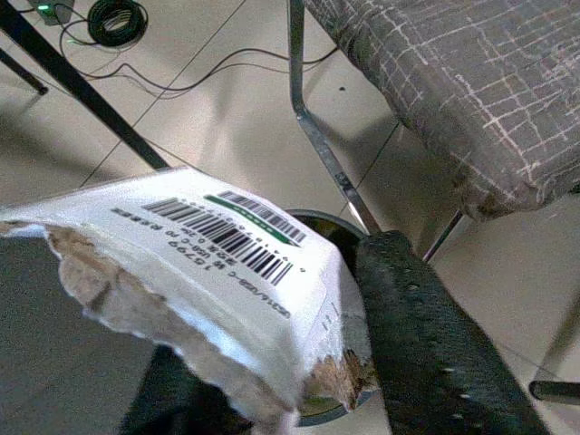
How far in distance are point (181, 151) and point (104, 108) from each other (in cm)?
35.6

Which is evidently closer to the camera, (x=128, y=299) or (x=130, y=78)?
(x=128, y=299)

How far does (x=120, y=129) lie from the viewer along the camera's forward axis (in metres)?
0.523

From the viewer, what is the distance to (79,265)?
62 mm

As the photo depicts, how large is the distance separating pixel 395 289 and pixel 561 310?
71.1 centimetres

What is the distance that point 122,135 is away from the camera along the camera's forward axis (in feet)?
1.764

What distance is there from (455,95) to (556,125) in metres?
0.078

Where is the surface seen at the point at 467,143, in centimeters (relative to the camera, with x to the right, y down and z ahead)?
(14.4, -5.7, 29.9)

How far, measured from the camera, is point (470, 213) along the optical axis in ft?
1.047

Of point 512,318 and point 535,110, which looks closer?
point 535,110

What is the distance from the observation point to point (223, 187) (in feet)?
0.379

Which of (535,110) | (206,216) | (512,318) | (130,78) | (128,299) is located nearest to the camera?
(128,299)

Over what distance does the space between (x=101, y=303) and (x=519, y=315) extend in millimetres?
720

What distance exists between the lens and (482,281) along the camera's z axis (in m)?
0.649

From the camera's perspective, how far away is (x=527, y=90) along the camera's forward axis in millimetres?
296

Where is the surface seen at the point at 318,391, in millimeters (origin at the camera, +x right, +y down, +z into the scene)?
(5, 34, 70)

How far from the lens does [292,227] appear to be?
11.0cm

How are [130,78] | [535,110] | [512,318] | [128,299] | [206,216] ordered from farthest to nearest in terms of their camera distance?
[130,78], [512,318], [535,110], [206,216], [128,299]

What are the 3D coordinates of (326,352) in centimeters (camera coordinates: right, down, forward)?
(0.8, 2.9, 7.7)

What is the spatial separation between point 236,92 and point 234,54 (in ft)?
0.381

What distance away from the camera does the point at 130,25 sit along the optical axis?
99.0 cm

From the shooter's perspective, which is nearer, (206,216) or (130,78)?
(206,216)

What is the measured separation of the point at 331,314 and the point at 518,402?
3.8 centimetres
